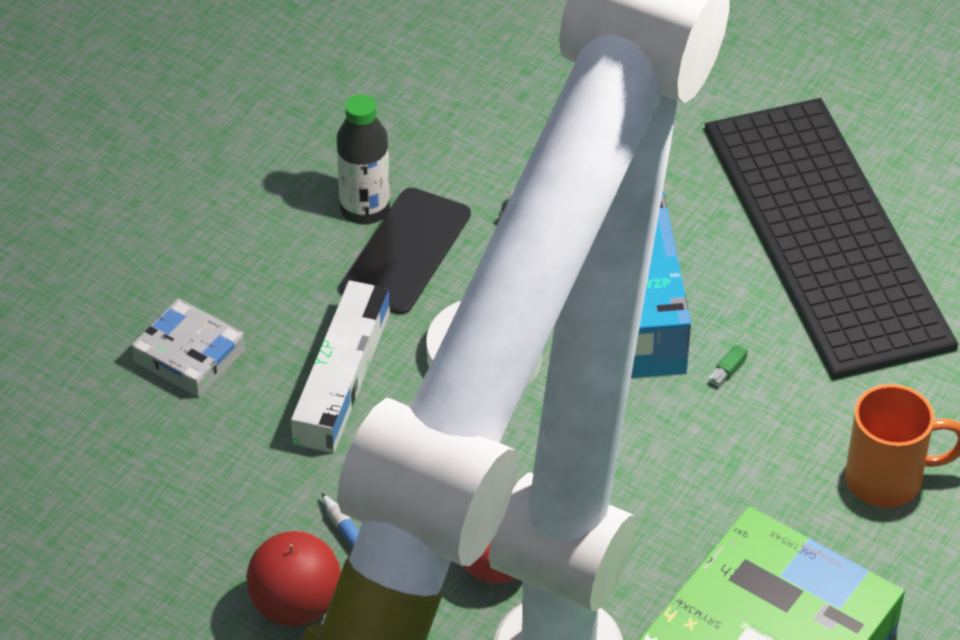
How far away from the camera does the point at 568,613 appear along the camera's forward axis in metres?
2.305

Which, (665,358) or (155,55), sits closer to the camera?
(665,358)

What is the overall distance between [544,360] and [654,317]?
0.127 meters

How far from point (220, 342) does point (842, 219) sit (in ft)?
2.094

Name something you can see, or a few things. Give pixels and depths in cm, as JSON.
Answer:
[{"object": "plug", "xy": [729, 365], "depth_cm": 263.5}, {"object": "box", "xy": [188, 347], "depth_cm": 263.3}]

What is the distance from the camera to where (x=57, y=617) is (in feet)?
8.060

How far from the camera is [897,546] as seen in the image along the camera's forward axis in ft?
8.236

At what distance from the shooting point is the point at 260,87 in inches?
114.55

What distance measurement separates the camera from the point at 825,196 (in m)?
2.782

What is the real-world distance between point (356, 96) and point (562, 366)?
638 millimetres

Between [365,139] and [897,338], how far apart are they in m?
0.553

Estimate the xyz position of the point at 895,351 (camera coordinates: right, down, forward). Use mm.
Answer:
(400, 30, 2648)

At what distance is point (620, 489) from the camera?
8.377ft

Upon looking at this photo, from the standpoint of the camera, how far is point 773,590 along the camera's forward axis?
240.1 centimetres

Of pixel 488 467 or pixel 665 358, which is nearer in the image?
pixel 488 467

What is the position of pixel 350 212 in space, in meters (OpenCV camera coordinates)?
(-0.130, -0.108, 2.769)

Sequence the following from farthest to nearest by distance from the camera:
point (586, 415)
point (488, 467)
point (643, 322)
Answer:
1. point (643, 322)
2. point (586, 415)
3. point (488, 467)

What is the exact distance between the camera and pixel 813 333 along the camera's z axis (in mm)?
2665
